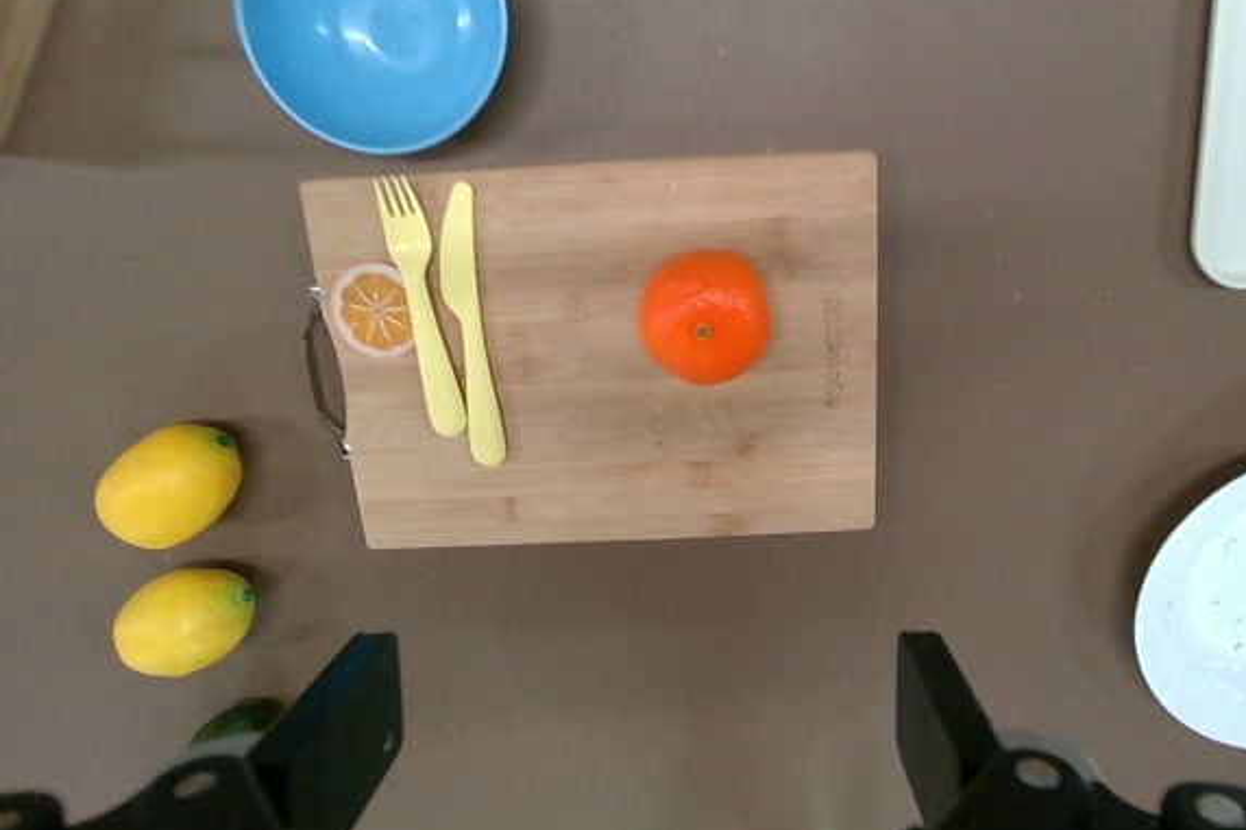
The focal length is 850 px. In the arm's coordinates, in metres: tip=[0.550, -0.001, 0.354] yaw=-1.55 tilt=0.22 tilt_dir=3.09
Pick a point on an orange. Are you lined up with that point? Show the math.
Orange: at (704, 310)
Where the gripper would land: (692, 279)
Error right in the image ≈ 0.007 m
Error up in the image ≈ -0.015 m
Image right, in the arm's axes = (cos(yaw), sin(yaw)) = (cos(-1.55), sin(-1.55)) = (0.021, -1.000)
Image up, in the arm's axes = (-sin(yaw), cos(yaw)) = (1.000, 0.021)
Move = error right · image right + error up · image up = 0.007 · (0.021, -1.000) + (-0.015) · (1.000, 0.021) = (-0.015, -0.007) m
Goal = tip + move = (0.550, -0.001) + (-0.015, -0.007) = (0.535, -0.008) m
Length of the move = √((-0.015)² + (-0.007)²) = 0.017 m
Lined up (within 0.02 m)? 0.017 < 0.02, so yes
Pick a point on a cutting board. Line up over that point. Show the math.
Cutting board: at (626, 452)
Where the gripper would land: (692, 279)
Error right in the image ≈ -0.046 m
Error up in the image ≈ -0.123 m
Image right, in the arm's axes = (cos(yaw), sin(yaw)) = (cos(-1.55), sin(-1.55)) = (0.021, -1.000)
Image up, in the arm's axes = (-sin(yaw), cos(yaw)) = (1.000, 0.021)
Move = error right · image right + error up · image up = -0.046 · (0.021, -1.000) + (-0.123) · (1.000, 0.021) = (-0.124, 0.043) m
Goal = tip + move = (0.550, -0.001) + (-0.124, 0.043) = (0.426, 0.042) m
Length of the move = √((-0.124)² + 0.043²) = 0.131 m
Lined up to begin with (within 0.02 m)? 0.131 ≥ 0.02, so no
